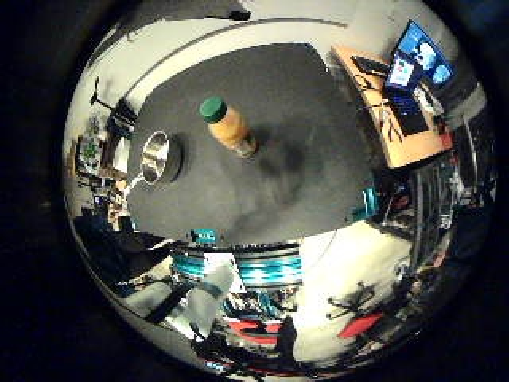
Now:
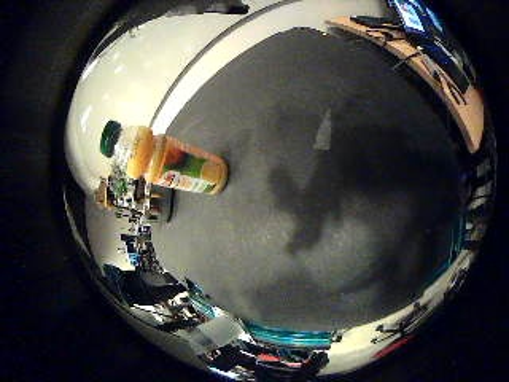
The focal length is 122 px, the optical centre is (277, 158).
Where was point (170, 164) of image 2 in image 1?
[245, 137]
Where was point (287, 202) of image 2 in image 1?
[291, 164]
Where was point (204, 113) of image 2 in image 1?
[219, 92]
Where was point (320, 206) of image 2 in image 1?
[305, 166]
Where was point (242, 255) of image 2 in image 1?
[264, 191]
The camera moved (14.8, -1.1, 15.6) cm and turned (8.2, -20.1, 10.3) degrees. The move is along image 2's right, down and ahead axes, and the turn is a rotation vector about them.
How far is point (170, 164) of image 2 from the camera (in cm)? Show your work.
In image 1: (245, 137)
Lens distortion: too large to triangulate
Depth by eye ≈ 11.7 cm
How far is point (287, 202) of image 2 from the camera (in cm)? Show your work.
In image 1: (291, 164)
Lens distortion: small
With the camera's turn undone = (291, 164) rotated by (-8.2, 20.1, -10.3) degrees = (341, 176)
Shift in x = 341 - 287 = 54 px
Pixels from centre = 341 - 277 = 64 px
Depth = (focal length × move right - pixels from centre × move ahead) / shift = (122 × 14.8 - 64 × 15.6) / 54 = (1805.6 - 998.4) / 54 = 807.2 / 54 = 14.9 cm
